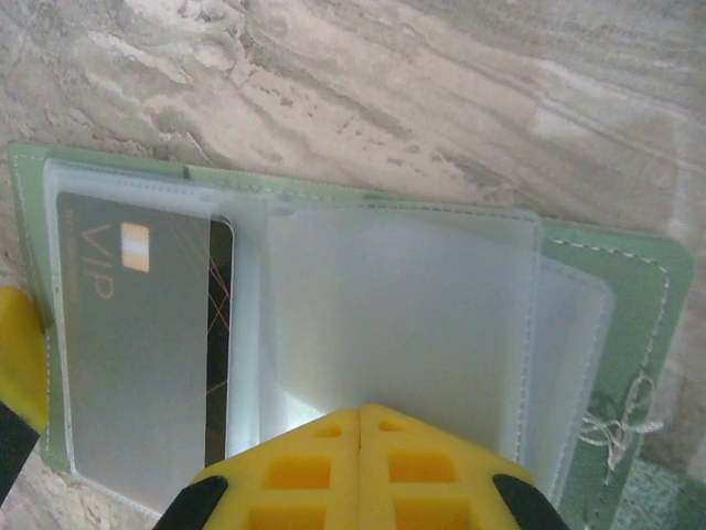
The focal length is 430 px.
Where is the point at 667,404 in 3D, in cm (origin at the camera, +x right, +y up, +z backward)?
(5.8, -2.6, -7.8)

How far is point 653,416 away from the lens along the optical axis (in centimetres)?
7.9

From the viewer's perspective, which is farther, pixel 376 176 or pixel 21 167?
pixel 21 167

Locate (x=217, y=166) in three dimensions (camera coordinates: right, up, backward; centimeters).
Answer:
(-3.3, 2.4, -10.3)

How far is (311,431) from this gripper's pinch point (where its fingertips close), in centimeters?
1.7

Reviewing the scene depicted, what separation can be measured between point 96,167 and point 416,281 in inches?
3.59

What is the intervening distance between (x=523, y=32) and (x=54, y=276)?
0.14 metres

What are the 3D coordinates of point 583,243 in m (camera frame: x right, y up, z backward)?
(0.041, 0.004, -0.077)

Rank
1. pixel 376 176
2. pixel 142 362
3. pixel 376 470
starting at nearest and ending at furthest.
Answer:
pixel 376 470
pixel 376 176
pixel 142 362

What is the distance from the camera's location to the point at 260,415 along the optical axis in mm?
105

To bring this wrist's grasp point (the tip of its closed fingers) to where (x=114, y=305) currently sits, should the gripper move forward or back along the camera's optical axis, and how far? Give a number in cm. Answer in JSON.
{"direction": "forward", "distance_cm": 2.2}

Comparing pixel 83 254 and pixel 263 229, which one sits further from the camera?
pixel 83 254

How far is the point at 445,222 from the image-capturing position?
8.2cm

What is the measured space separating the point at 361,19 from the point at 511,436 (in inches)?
3.47

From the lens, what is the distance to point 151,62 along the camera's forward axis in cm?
10.4

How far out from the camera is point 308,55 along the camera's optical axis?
9.0 centimetres

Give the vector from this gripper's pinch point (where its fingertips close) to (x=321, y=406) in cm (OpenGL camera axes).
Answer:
(-0.9, 0.3, -0.5)

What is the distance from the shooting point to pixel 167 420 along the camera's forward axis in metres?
0.12

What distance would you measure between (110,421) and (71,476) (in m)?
0.04

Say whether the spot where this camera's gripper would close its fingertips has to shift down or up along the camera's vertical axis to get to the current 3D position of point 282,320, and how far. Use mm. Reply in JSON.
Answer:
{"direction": "up", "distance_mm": 23}

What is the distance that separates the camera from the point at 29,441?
0.383ft

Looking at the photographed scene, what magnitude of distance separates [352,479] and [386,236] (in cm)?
4.4

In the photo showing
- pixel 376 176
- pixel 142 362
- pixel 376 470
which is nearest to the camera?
pixel 376 470

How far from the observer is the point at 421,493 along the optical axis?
6.0 centimetres

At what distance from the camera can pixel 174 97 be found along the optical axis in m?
0.10

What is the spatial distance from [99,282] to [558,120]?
117mm

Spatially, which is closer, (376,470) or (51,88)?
(376,470)
